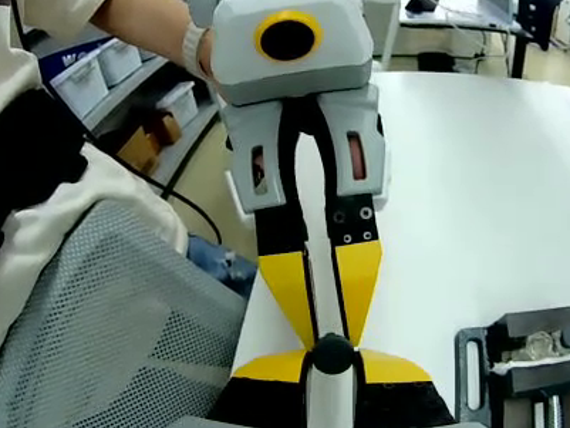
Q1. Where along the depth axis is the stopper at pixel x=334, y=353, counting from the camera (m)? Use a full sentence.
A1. The camera sees the stopper at pixel x=334, y=353 at a depth of 0.115 m.

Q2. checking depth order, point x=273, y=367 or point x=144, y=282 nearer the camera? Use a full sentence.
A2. The nearer to the camera, of point x=273, y=367 and point x=144, y=282, is point x=273, y=367.

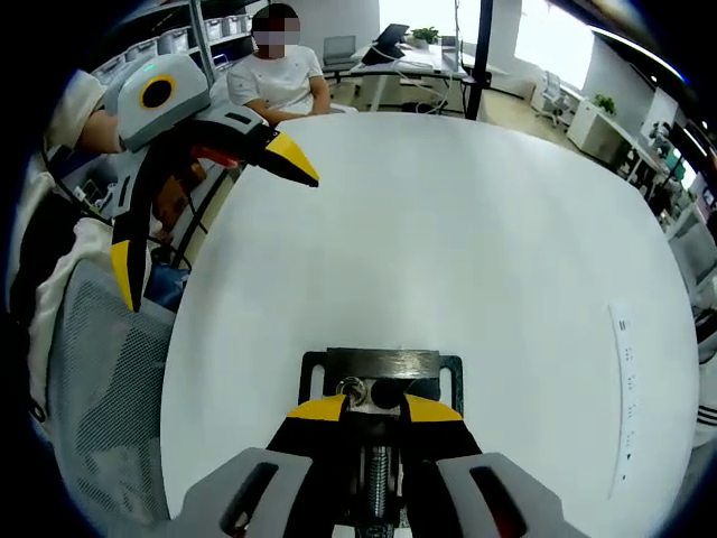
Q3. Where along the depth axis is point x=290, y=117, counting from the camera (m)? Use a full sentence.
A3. The camera sees point x=290, y=117 at a depth of 0.692 m.

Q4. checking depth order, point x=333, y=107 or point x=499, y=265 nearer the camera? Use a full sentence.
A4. The nearer to the camera, of point x=333, y=107 and point x=499, y=265, is point x=499, y=265.

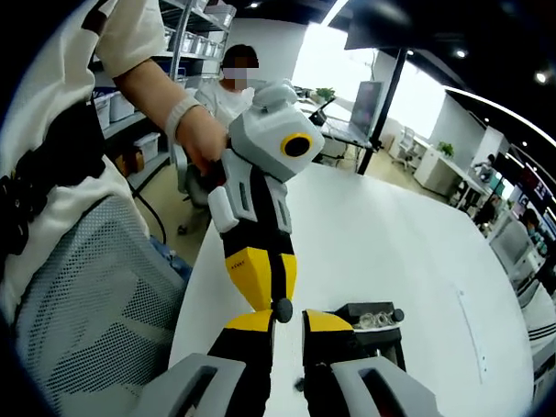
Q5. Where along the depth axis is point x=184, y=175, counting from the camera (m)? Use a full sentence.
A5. The camera sees point x=184, y=175 at a depth of 0.884 m.

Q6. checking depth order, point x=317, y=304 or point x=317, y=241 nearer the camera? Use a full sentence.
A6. The nearer to the camera, of point x=317, y=304 and point x=317, y=241, is point x=317, y=304.

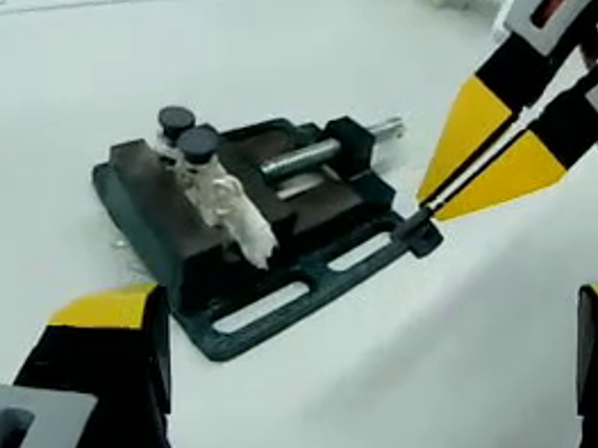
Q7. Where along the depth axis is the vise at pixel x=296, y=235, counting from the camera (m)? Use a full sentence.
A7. The camera sees the vise at pixel x=296, y=235 at a depth of 0.241 m.

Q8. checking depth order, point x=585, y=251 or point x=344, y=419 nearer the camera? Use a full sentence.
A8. The nearer to the camera, of point x=585, y=251 and point x=344, y=419, is point x=344, y=419.

